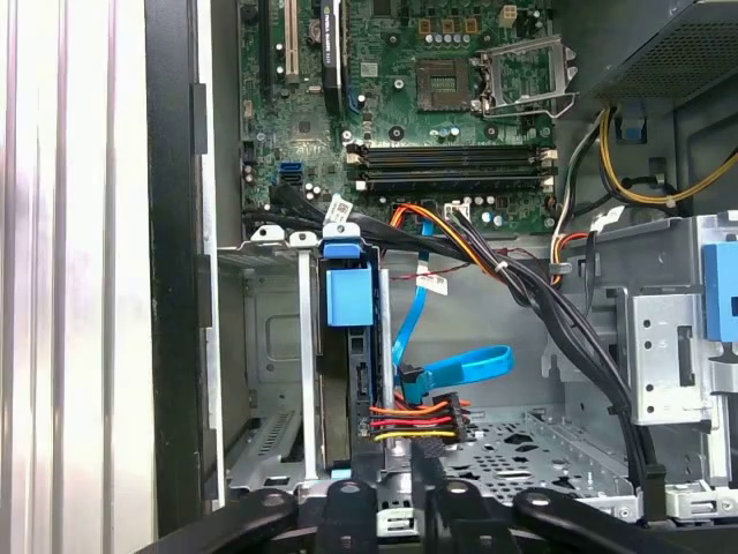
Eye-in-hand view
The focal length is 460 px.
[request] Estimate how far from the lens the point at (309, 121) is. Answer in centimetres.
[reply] Roughly 35.5 centimetres
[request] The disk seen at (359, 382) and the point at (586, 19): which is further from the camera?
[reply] The point at (586, 19)
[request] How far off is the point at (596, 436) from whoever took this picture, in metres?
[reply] Roughly 0.318 metres
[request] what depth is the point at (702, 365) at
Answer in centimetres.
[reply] Roughly 21.4 centimetres
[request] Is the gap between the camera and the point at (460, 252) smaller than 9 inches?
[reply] No
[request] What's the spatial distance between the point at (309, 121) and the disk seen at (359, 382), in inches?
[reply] Roughly 8.8 inches
